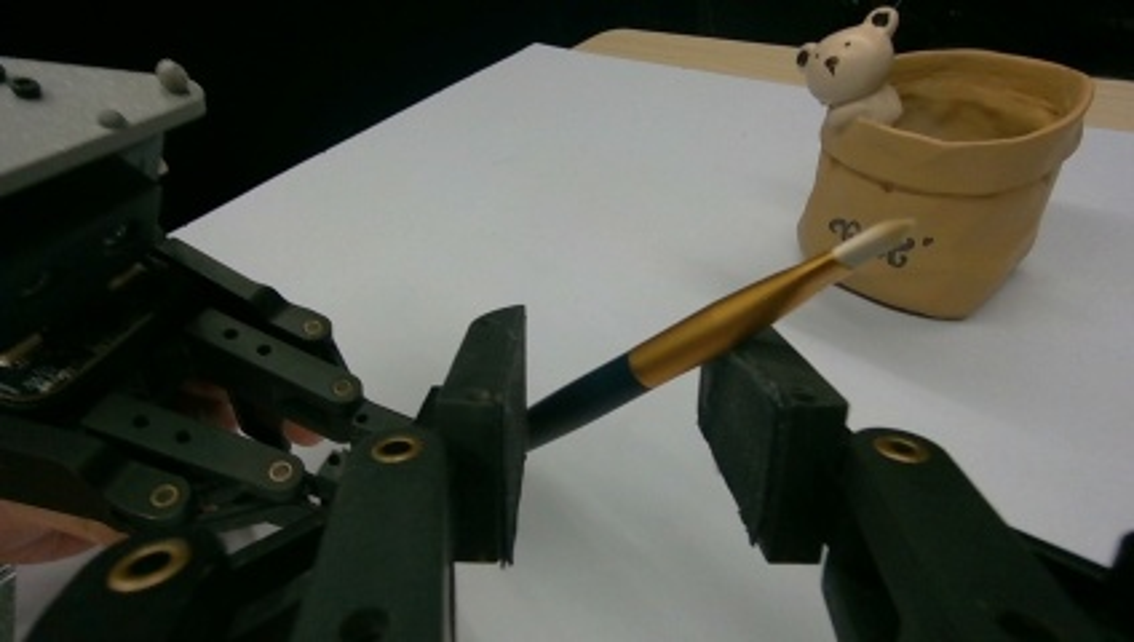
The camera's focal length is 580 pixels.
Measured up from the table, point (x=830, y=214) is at 3.7 centimeters.
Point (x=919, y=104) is 5.8 centimeters above the table.
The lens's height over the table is 18.3 centimeters.
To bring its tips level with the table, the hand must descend 10.2 centimeters.
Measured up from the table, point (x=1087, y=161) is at 0.0 centimeters.
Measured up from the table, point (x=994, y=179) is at 6.4 centimeters.
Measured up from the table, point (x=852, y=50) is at 9.9 centimeters.
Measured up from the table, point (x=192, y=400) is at 7.9 centimeters.
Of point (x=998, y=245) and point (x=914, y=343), point (x=914, y=343) is lower.
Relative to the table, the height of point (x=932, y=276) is 2.4 centimeters.
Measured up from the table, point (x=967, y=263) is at 3.0 centimeters.
